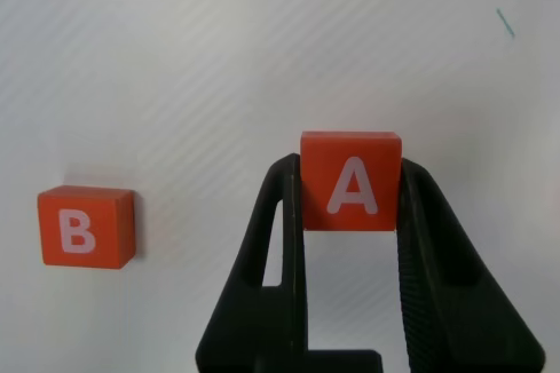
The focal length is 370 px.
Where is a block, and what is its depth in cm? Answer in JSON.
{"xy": [349, 160], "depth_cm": 11.0}
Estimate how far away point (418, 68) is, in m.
0.144
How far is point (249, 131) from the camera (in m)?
0.148
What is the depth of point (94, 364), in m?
0.170
